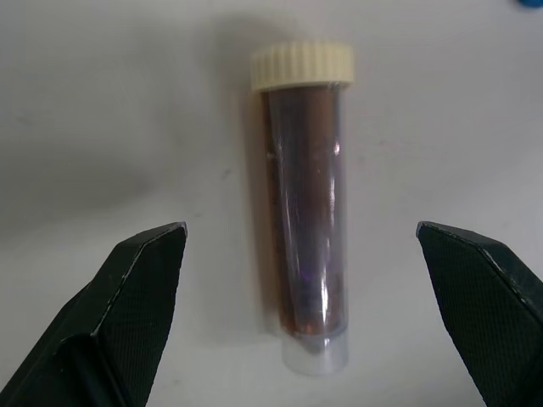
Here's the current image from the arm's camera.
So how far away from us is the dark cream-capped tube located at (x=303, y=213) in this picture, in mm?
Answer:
~117 millimeters
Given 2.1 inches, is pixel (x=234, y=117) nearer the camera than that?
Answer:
no
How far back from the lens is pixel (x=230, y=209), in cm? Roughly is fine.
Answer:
~13 centimeters
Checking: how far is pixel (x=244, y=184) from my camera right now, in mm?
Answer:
~131 millimeters
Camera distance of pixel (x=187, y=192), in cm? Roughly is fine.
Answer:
~12 centimeters
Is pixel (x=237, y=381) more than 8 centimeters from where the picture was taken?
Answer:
yes
